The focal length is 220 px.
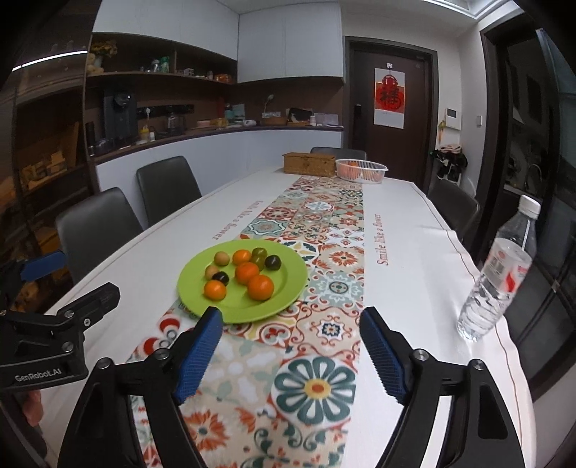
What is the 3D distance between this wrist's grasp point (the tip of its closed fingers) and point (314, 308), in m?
0.199

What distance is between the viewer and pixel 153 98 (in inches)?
45.79

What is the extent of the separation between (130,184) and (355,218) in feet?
3.430

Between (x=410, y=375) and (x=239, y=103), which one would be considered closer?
(x=410, y=375)

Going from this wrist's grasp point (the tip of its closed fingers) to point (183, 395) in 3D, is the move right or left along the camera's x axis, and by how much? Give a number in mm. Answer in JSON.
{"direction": "left", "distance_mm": 40}

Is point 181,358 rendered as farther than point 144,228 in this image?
No

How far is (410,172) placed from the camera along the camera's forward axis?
2.104 meters

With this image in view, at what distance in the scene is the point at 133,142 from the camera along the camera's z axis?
109.0cm

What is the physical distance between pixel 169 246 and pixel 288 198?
0.424 metres

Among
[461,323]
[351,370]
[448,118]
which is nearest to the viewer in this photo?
[351,370]

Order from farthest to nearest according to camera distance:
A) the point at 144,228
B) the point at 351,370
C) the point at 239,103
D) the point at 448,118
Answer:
the point at 239,103 → the point at 448,118 → the point at 144,228 → the point at 351,370

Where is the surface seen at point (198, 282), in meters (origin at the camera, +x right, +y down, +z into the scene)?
(-0.157, 0.058, 0.350)

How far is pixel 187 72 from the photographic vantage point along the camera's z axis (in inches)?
50.79

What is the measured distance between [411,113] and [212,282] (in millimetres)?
2496

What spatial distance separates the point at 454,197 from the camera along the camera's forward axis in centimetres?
61.8

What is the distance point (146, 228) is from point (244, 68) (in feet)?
5.719

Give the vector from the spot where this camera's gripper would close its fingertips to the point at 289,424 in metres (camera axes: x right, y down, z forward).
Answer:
(-0.003, 0.142, 0.043)

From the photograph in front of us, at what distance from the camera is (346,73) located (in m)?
1.531

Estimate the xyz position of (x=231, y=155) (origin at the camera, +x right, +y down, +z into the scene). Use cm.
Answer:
(-50.6, -77.7, 170.5)

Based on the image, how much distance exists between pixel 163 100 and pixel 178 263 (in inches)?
65.75

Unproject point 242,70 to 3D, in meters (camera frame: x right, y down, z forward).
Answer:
(-0.473, -1.706, 1.597)

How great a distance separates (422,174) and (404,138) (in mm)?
433

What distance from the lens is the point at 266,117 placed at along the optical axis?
6.532 feet

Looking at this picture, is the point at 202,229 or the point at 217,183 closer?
the point at 202,229

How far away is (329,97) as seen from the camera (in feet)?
5.901

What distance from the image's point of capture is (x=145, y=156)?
3.004 feet

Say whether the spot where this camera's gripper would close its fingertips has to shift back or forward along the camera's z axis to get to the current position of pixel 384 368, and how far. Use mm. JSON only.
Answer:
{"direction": "back", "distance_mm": 48}
